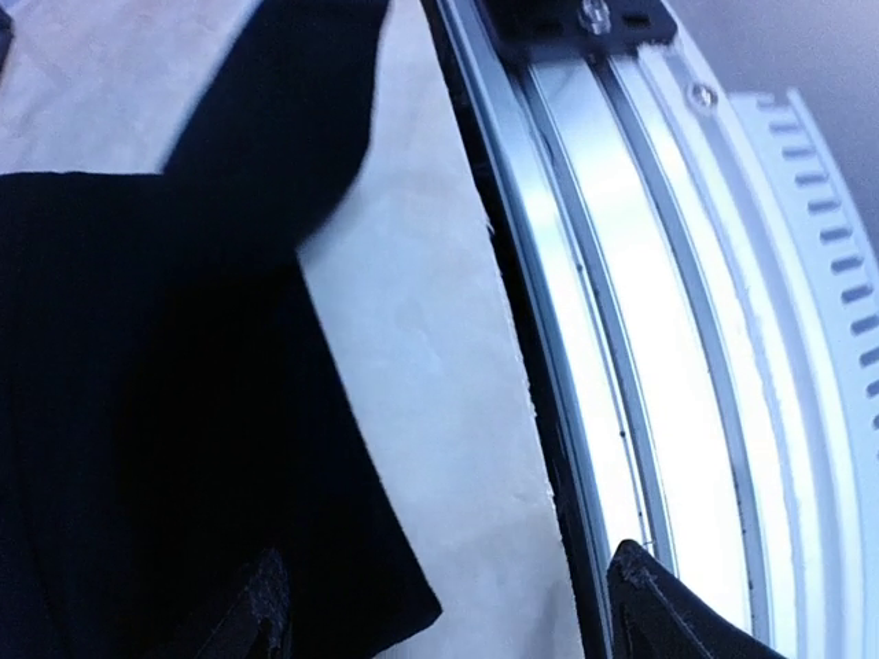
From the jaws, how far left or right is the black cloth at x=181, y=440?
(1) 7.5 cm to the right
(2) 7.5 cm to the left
(2)
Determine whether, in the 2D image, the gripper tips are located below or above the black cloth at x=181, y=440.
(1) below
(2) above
(1)
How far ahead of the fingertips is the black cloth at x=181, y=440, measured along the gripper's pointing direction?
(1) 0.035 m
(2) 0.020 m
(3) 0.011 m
(1)
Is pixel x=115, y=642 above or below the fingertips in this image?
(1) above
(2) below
(2)
